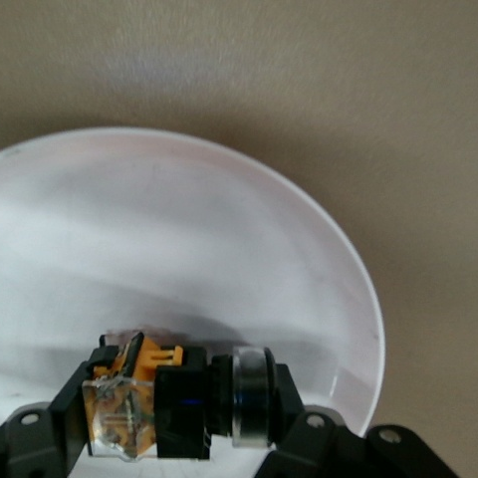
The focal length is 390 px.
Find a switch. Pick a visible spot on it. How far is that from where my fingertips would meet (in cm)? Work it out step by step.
Where the fingertips would meet: pixel (187, 380), depth ≈ 16.4 cm
Switch: pixel (134, 398), depth ≈ 12.6 cm
Ahead = object depth − fingertip depth = 12.6 − 16.4 = -3.8 cm
Right of the fingertips ≈ -1.5 cm
Down from the fingertips ≈ -0.8 cm
Distance = √(ahead² + right² + down²) = √((-3.8)² + (-1.5)² + (-0.8)²) = 4.2 cm
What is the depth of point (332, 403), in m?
0.154
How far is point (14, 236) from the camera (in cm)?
13.1
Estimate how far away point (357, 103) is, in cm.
12.6
